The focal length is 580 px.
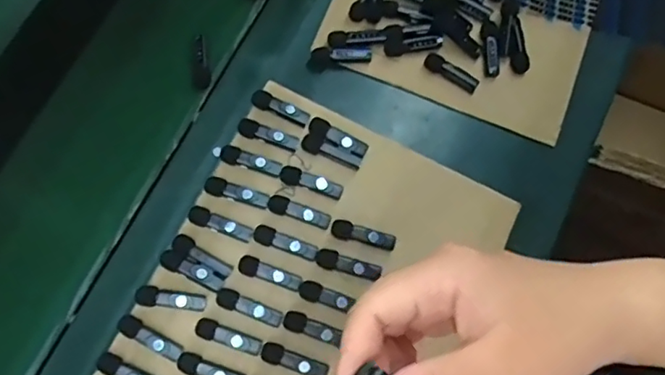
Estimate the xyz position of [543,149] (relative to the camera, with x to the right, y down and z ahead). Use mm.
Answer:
(232, -42, 646)

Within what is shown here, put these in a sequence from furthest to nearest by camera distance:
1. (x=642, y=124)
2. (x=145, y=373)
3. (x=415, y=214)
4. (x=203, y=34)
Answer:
(x=642, y=124)
(x=203, y=34)
(x=415, y=214)
(x=145, y=373)

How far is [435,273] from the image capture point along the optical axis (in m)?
0.246

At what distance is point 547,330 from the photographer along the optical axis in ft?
0.757

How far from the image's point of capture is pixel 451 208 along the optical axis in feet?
1.949

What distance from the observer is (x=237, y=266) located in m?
0.562

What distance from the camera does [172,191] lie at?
0.599m

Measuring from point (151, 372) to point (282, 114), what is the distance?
28.0cm

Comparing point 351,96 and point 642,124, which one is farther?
point 642,124

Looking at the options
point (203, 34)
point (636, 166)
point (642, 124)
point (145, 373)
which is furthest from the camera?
point (642, 124)

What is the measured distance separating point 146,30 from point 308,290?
0.334m

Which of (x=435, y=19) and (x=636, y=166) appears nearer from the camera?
(x=435, y=19)

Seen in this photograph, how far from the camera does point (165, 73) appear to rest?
635mm

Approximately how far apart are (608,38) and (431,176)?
11.71 inches

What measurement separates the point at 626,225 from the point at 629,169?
25.7 centimetres

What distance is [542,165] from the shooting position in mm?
642

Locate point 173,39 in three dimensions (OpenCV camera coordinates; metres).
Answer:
(-0.177, -0.164, 0.641)

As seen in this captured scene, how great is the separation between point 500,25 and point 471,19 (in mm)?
33

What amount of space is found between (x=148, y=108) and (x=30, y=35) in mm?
168

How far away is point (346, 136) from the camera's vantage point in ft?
1.963

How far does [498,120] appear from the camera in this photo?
656mm

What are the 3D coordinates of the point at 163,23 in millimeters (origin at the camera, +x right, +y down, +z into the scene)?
(-188, -182, 639)

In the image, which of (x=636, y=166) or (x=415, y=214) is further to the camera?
(x=636, y=166)
